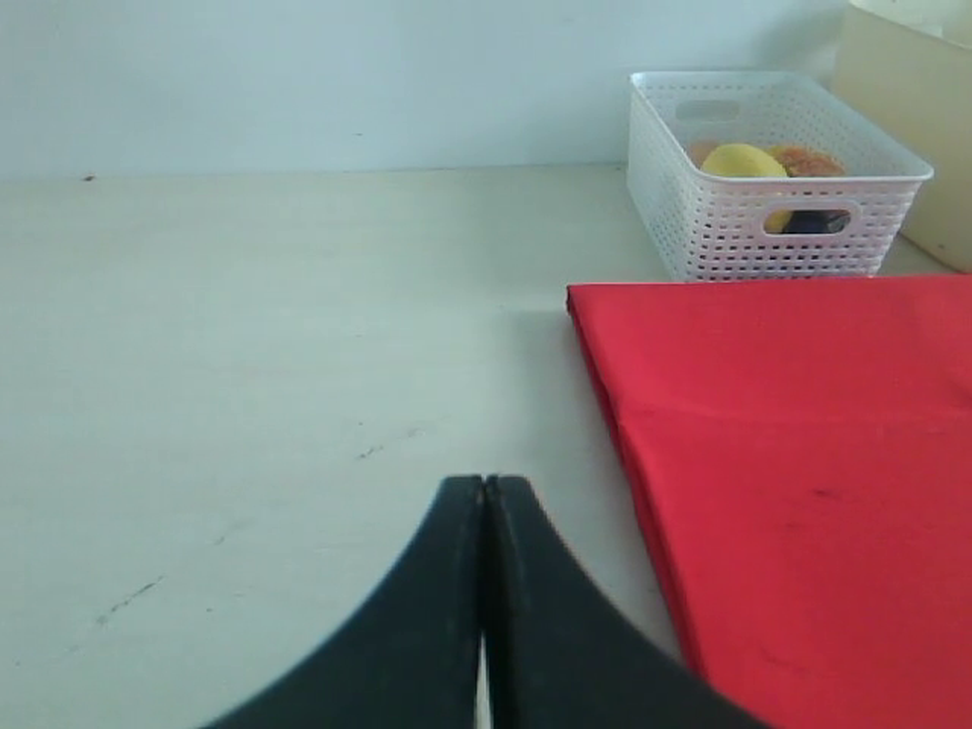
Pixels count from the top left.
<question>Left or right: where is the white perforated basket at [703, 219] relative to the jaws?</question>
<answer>right</answer>
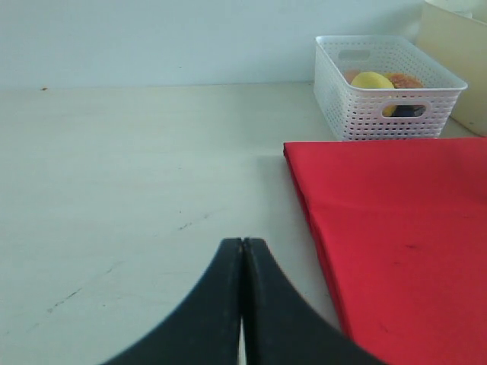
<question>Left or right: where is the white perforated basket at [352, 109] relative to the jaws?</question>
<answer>right</answer>
